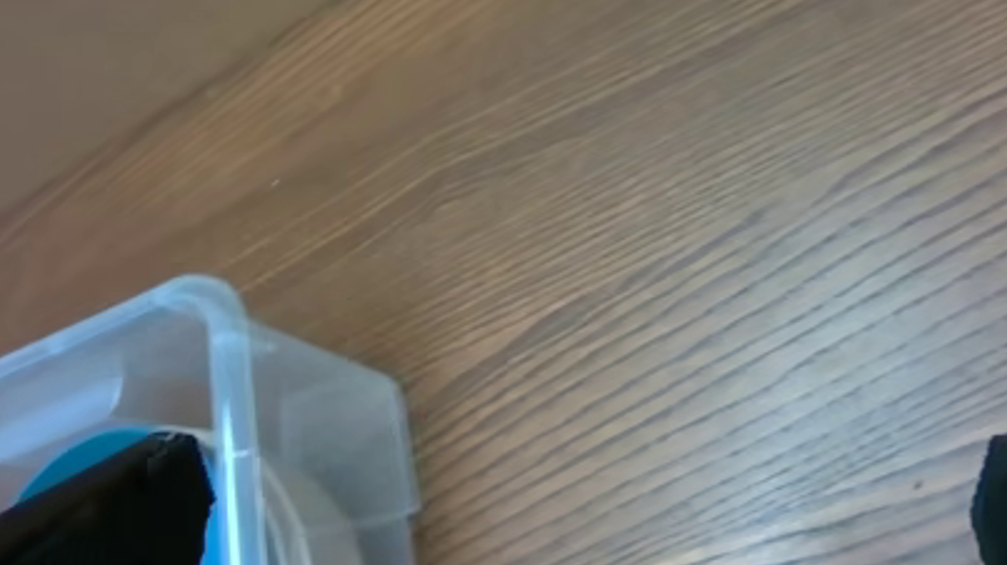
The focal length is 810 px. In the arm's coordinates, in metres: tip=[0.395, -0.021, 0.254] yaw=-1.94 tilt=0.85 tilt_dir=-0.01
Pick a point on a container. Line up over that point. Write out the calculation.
Container: pixel (168, 363)
Where the gripper would land: (819, 482)
Offset right in the picture ~ -0.256 m
Offset up in the picture ~ 0.044 m
Picture right, in the arm's axes = (cos(yaw), sin(yaw)) = (cos(-1.94), sin(-1.94)) = (-0.361, -0.933)
Picture up, in the arm's axes = (-sin(yaw), cos(yaw)) = (0.933, -0.361)
Move = offset right * picture right + offset up * picture up = -0.256 * (-0.361, -0.933) + 0.044 * (0.933, -0.361) = (0.133, 0.223) m
Target = tip + move = (0.395, -0.021) + (0.133, 0.223) = (0.528, 0.202) m
Distance to move = sqrt(0.133**2 + 0.223**2) = 0.260 m
Lined up already (within 0.02 m)? 0.260 >= 0.02, so no
